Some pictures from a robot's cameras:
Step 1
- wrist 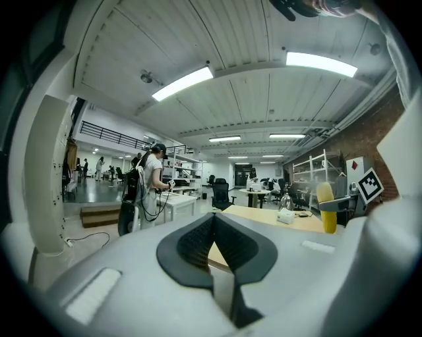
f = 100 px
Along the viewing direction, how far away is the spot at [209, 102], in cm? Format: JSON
{"result_cm": 209}
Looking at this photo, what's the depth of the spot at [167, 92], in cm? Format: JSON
{"result_cm": 137}
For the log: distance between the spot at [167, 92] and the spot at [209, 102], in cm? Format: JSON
{"result_cm": 104}
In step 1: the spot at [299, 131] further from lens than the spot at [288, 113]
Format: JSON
{"result": true}
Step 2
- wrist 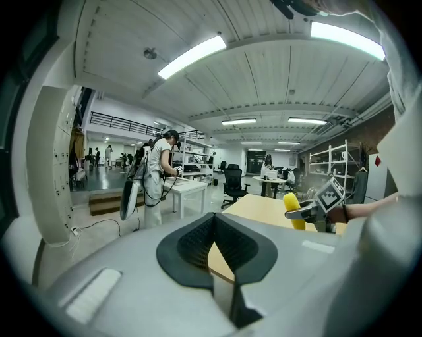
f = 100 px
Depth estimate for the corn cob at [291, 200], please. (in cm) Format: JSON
{"result_cm": 28}
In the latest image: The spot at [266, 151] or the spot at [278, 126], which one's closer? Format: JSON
{"result": "spot at [278, 126]"}
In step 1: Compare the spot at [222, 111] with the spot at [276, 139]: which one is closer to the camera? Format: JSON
{"result": "spot at [222, 111]"}
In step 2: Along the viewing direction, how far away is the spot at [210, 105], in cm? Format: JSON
{"result_cm": 272}
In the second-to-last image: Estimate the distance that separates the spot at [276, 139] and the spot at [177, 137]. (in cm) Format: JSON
{"result_cm": 417}
